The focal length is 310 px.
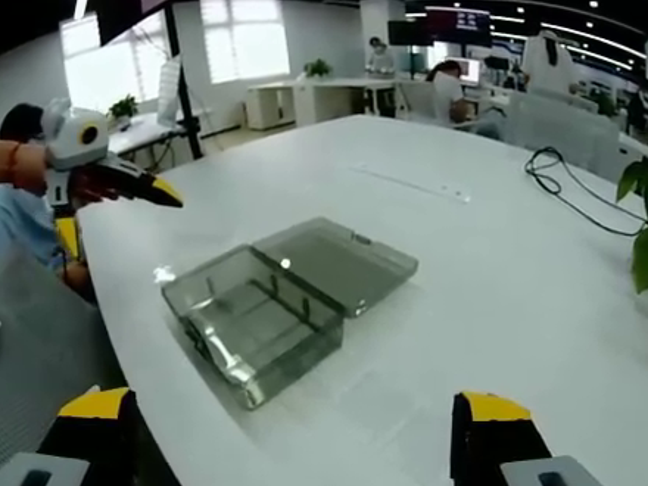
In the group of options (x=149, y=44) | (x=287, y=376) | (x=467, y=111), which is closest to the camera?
(x=287, y=376)

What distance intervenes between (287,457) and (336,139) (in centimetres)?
91.9

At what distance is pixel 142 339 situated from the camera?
0.961ft

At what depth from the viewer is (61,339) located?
22.9 centimetres

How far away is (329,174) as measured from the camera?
0.681 metres

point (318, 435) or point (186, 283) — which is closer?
point (318, 435)

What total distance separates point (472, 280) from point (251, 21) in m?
5.990

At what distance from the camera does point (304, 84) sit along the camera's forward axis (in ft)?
12.454

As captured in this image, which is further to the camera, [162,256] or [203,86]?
[203,86]

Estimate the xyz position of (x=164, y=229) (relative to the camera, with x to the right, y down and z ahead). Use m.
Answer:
(-0.289, -0.028, 0.514)

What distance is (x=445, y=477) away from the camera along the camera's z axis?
166 millimetres

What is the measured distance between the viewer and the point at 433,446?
0.623 ft

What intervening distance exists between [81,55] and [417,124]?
496.9cm

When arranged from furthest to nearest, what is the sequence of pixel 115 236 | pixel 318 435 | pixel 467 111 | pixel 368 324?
pixel 467 111 → pixel 115 236 → pixel 368 324 → pixel 318 435

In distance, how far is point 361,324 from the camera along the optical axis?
30.8 cm

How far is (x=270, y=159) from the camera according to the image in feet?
2.673

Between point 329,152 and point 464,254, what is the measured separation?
0.535 metres

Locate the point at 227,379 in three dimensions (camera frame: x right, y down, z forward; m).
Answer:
(-0.069, 0.100, 0.205)

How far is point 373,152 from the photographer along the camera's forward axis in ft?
2.678

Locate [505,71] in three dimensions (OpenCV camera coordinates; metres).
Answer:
(3.866, -3.581, 4.967)

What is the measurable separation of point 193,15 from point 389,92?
3476 millimetres

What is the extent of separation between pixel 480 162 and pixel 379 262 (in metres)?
0.566
